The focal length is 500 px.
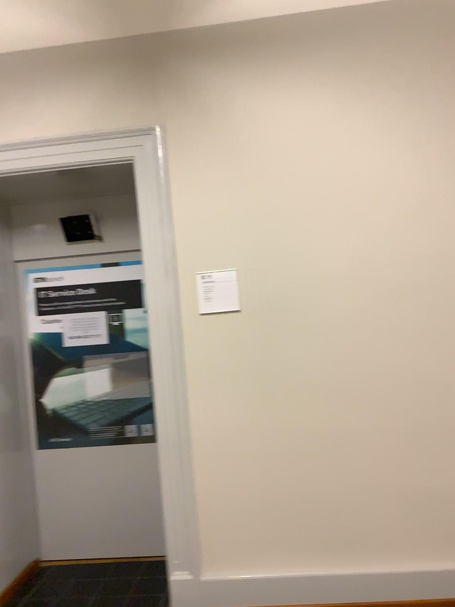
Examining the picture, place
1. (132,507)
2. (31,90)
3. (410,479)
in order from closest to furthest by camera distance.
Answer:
(410,479)
(31,90)
(132,507)

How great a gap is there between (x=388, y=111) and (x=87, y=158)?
154cm

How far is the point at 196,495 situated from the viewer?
2576 mm

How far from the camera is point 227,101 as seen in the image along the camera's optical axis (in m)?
2.60

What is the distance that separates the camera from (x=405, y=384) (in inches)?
98.3

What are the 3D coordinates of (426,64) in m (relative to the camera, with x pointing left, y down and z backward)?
(-1.00, -1.16, -2.51)

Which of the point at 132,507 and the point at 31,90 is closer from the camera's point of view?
the point at 31,90

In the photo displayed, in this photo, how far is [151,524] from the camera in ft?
10.6

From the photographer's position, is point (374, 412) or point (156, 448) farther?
point (156, 448)

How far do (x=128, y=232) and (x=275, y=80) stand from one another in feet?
4.27

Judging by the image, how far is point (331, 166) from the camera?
2543 mm

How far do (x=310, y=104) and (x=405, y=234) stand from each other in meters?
0.81

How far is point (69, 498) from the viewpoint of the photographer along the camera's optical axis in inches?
130

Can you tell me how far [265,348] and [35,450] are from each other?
1.78 m

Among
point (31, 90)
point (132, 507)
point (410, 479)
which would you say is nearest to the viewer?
point (410, 479)

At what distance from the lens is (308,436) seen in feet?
8.31

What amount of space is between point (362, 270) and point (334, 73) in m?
1.01

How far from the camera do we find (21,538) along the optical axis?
10.1ft

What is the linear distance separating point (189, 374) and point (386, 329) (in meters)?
1.02

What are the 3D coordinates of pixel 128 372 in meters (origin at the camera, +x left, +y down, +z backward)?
(0.64, 0.49, -3.26)

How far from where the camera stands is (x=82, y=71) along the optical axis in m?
2.66

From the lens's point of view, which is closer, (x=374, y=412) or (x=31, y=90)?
(x=374, y=412)

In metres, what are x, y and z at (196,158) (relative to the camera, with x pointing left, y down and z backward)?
(0.15, -0.71, -2.60)
